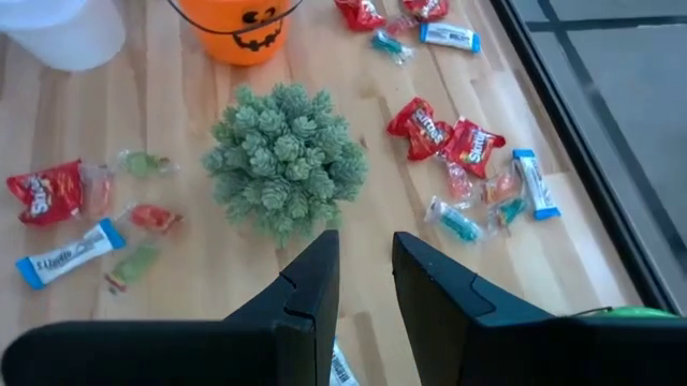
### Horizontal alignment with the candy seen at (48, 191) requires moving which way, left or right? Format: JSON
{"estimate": "left"}

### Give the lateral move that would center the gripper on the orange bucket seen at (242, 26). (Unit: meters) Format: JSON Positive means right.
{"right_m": -0.121}

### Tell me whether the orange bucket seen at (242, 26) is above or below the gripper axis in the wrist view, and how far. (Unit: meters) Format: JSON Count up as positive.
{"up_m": 0.091}

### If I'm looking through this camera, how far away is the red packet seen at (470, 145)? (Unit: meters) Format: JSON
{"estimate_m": 0.440}

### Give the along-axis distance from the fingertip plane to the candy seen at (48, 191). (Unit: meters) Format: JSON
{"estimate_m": 0.247}

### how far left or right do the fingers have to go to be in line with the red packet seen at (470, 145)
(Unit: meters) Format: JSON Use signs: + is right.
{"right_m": 0.151}

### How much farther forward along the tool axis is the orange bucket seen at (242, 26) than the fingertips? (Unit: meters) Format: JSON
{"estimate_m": 0.328}

